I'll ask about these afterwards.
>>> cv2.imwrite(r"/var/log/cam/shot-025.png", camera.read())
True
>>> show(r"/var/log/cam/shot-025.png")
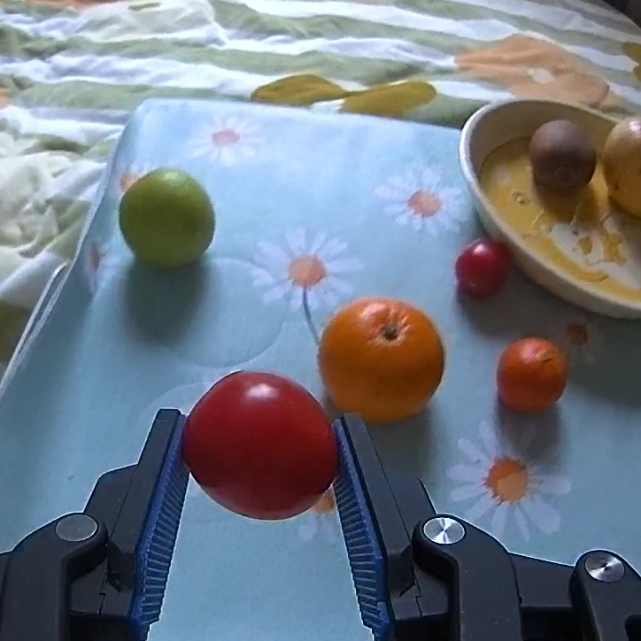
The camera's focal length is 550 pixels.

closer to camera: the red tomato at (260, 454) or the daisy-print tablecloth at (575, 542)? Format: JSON {"value": "red tomato"}
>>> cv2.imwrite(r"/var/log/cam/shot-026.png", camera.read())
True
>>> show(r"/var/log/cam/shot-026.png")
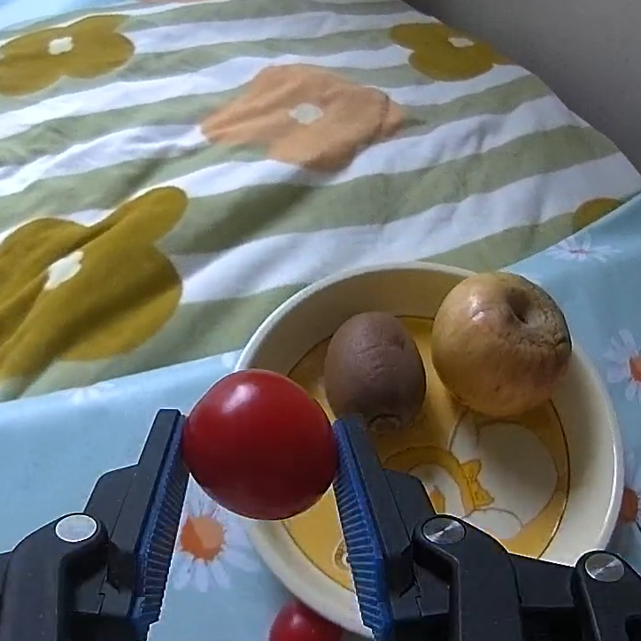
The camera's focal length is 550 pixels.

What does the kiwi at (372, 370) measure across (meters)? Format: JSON {"value_m": 0.049}
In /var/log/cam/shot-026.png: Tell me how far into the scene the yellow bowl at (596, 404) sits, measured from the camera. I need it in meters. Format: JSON {"value_m": 0.245}
